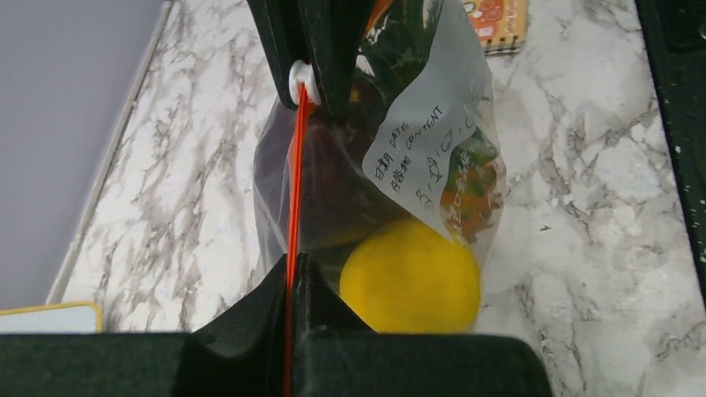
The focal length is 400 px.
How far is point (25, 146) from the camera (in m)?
0.581
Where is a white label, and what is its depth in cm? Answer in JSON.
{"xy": [428, 124], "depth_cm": 17.2}
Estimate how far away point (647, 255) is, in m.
0.303
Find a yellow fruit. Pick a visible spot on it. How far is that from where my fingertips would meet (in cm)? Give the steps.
Where the fingertips would meet: at (296, 263), depth ≈ 14.9 cm
Yellow fruit: at (409, 280), depth ≈ 17.9 cm
Ahead = object depth - fingertip depth = 17.9 - 14.9 = 3.0 cm
Right of the fingertips ≈ 4.9 cm
Down from the fingertips ≈ 1.1 cm
Distance = √(ahead² + right² + down²) = √(3.0² + 4.9² + 1.1²) = 5.8 cm
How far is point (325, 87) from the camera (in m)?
0.142
